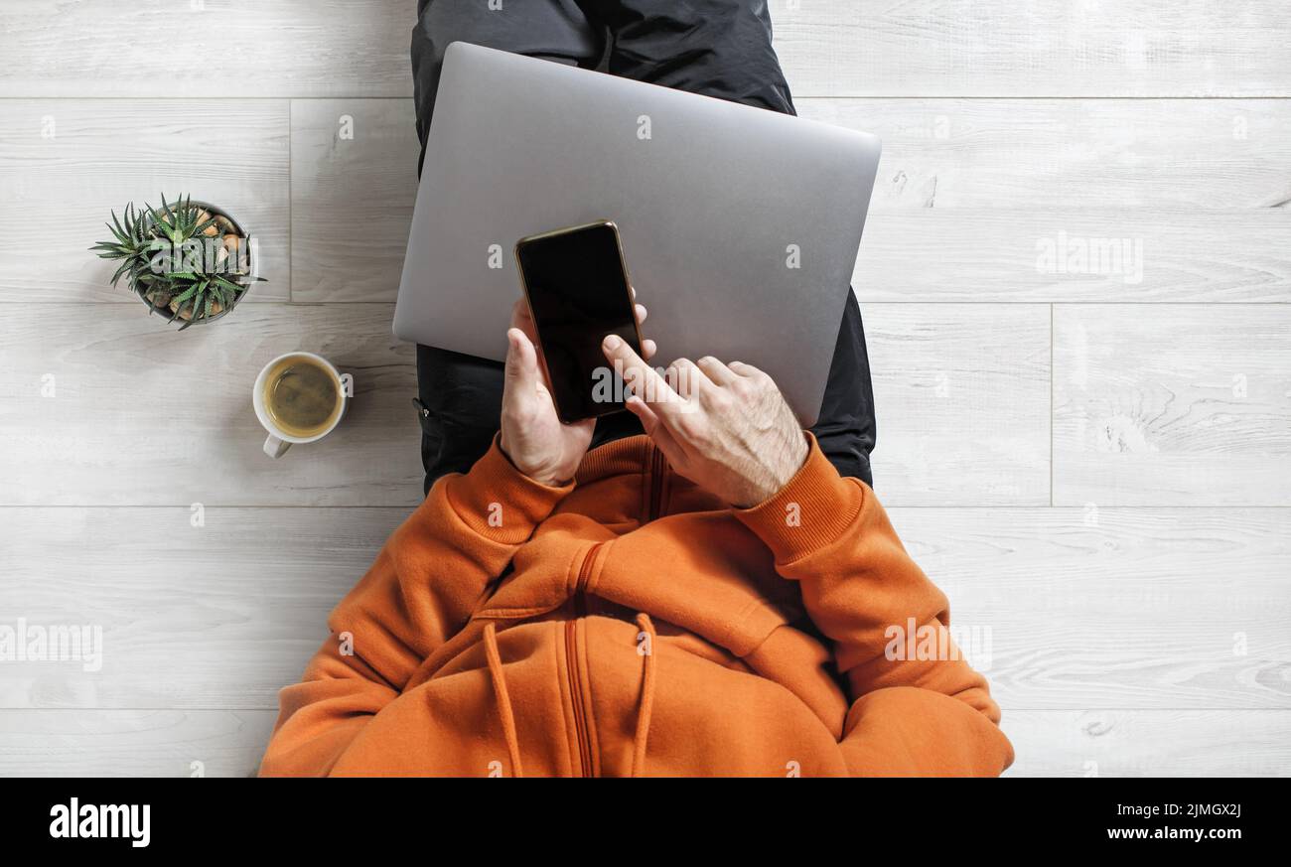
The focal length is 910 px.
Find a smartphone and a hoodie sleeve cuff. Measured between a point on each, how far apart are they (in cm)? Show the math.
Smartphone: pixel (580, 313), depth ≈ 70.9 cm
Hoodie sleeve cuff: pixel (502, 499), depth ≈ 73.1 cm
Offset across the image ≈ 16.0 cm
Depth offset = 73.1 - 70.9 = 2.2 cm
Straight-line distance = √(offset across the image² + depth offset²) = √(16.0² + 2.2²) = 16.2 cm
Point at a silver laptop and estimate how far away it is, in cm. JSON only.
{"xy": [669, 202], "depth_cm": 70.5}
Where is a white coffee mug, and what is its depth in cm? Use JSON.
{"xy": [267, 421], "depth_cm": 88.9}
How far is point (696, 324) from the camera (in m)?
0.733
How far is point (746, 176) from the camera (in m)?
0.704
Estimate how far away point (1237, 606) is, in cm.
96.4
